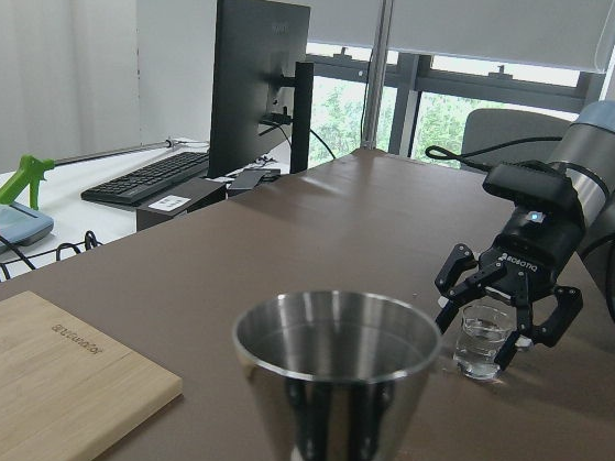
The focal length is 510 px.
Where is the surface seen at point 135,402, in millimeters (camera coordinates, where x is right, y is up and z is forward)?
(-143, -143, 422)

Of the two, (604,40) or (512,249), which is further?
(604,40)

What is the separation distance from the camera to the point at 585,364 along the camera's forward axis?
566mm

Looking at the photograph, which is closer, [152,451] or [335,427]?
[335,427]

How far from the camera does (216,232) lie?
803mm

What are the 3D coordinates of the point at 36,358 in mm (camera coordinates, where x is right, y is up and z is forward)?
(-248, -117, 459)

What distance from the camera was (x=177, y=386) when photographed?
45.3 centimetres

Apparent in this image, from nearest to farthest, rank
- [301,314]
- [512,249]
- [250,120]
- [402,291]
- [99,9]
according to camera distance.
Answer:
[301,314] < [512,249] < [402,291] < [250,120] < [99,9]

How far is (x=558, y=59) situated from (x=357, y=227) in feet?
5.795

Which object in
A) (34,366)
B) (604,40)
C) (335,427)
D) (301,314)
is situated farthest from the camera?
(604,40)

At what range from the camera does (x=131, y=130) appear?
2.333 meters

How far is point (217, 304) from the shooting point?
0.608m

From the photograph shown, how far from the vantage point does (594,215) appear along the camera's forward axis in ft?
1.706

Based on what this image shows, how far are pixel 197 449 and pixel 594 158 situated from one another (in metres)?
0.466

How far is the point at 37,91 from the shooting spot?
2442 mm

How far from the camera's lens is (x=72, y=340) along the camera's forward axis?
48.8 cm

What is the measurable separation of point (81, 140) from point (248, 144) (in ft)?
5.845

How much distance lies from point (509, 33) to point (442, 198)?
1.511m

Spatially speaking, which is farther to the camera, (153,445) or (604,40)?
(604,40)

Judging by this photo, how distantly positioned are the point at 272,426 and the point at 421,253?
2.090 feet

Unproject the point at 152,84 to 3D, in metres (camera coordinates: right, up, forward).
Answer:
(-0.704, 0.665, 2.302)

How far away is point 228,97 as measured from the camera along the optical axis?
91.9cm
